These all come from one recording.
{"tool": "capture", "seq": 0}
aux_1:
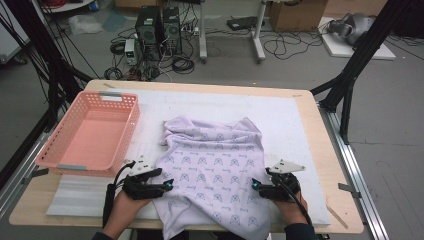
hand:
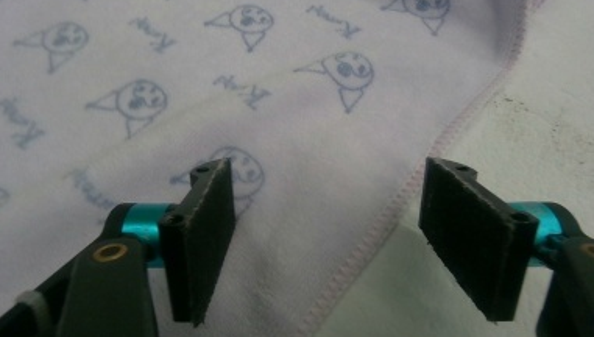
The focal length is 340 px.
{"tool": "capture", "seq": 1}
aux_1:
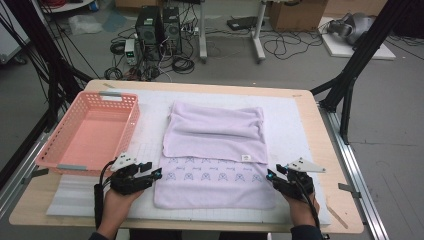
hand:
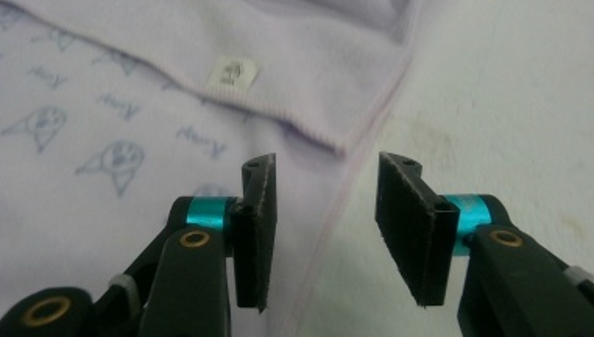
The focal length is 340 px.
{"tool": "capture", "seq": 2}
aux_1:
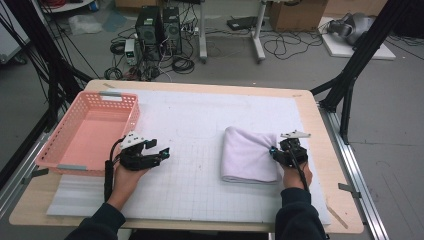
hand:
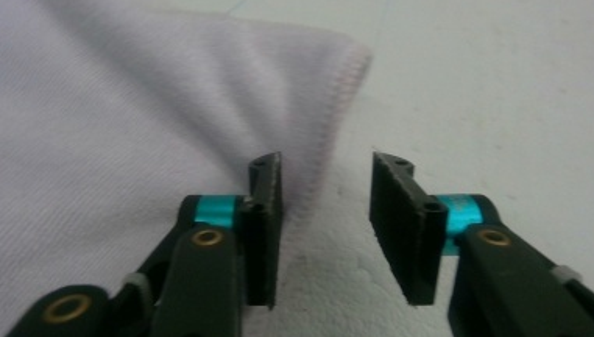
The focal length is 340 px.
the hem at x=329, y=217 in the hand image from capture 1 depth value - 0.139 metres
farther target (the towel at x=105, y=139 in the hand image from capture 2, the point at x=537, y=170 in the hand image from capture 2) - the point at x=537, y=170 in the hand image from capture 2
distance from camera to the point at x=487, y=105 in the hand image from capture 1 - 0.174 metres
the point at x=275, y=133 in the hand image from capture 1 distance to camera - 0.165 metres
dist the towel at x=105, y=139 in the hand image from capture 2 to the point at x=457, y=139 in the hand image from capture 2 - 0.140 metres
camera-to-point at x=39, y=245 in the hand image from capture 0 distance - 0.097 metres
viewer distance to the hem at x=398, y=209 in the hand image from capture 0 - 0.094 metres
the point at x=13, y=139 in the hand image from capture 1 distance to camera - 0.166 metres
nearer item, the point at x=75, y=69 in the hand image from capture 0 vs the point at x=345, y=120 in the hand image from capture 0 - the point at x=345, y=120 in the hand image from capture 0
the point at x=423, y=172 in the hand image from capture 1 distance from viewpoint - 0.151 metres
